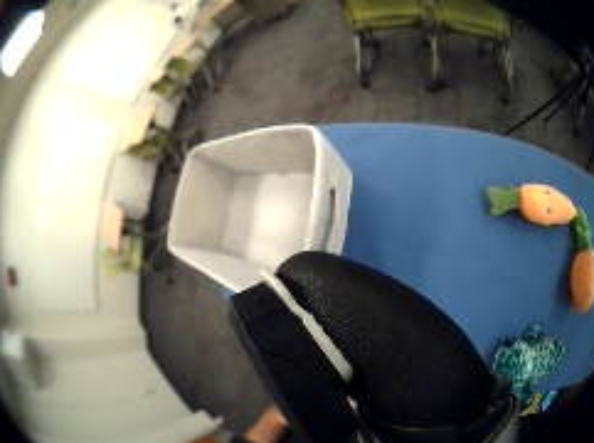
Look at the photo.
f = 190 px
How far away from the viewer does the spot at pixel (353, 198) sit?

35.5 cm

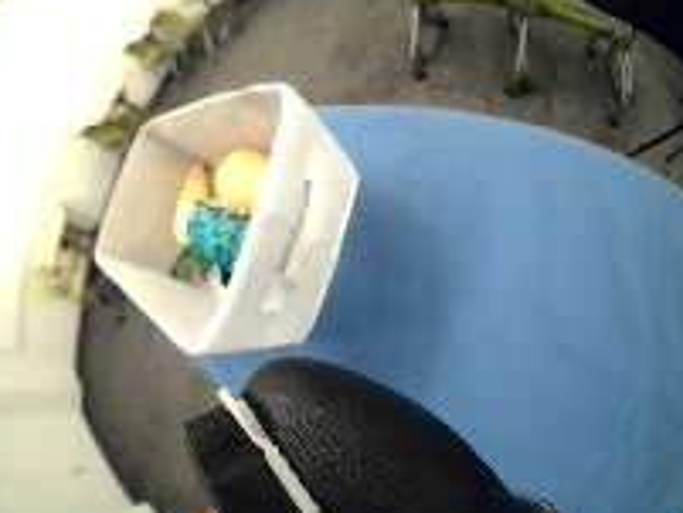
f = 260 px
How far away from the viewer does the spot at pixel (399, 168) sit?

32.2 cm

